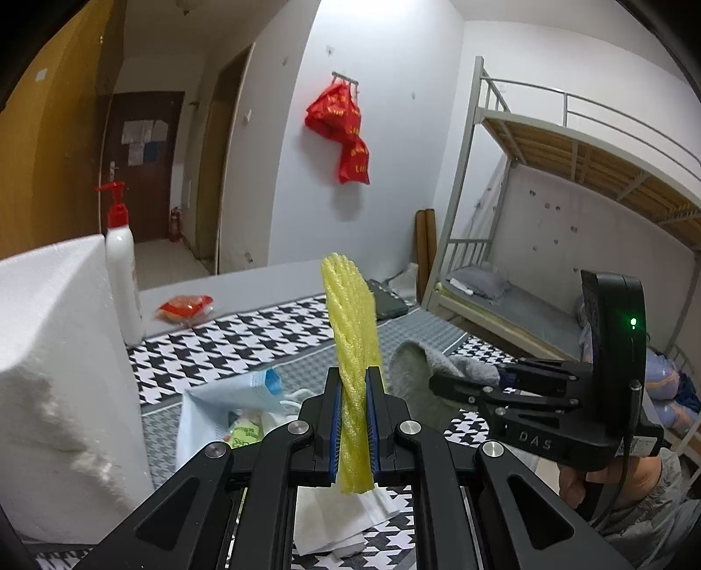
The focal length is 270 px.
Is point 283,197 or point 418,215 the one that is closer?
point 283,197

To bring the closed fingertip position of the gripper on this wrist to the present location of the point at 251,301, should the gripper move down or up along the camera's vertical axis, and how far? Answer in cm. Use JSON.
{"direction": "up", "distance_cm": 4.1}

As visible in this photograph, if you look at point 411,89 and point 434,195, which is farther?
point 434,195

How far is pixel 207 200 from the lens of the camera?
7.413 feet

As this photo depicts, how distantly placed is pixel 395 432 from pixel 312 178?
1.477 meters

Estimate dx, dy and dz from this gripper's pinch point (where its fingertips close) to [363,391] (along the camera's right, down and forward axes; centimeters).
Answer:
(0.5, 0.0, -2.5)

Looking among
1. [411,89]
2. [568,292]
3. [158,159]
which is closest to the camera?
[411,89]

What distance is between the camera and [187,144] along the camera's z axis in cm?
248.7

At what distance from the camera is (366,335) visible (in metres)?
0.125

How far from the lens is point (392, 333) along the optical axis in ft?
1.343

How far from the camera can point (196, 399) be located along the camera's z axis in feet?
0.623

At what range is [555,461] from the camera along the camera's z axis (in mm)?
93

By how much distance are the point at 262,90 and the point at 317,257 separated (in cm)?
116.2

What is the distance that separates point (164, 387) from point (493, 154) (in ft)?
8.112

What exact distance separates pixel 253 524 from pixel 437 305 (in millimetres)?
1527

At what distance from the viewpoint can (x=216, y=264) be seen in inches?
77.94

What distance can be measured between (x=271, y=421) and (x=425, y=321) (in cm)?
34.2

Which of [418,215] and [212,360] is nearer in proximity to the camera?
[212,360]

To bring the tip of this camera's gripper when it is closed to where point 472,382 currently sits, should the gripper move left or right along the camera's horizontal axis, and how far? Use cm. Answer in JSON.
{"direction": "right", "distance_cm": 8.3}

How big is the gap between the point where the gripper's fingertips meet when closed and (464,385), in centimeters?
9.0

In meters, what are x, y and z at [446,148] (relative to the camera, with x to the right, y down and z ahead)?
(0.859, -1.441, 2.074)

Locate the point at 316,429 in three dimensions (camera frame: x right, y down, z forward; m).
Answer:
(-0.012, 0.040, 0.080)

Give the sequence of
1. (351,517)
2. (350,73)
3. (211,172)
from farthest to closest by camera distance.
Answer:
1. (211,172)
2. (350,73)
3. (351,517)

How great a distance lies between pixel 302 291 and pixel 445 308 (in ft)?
3.791

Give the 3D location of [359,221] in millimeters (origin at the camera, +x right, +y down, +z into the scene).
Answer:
(48, -562, 1748)

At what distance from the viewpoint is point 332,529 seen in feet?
0.439

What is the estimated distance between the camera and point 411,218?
2.159 metres
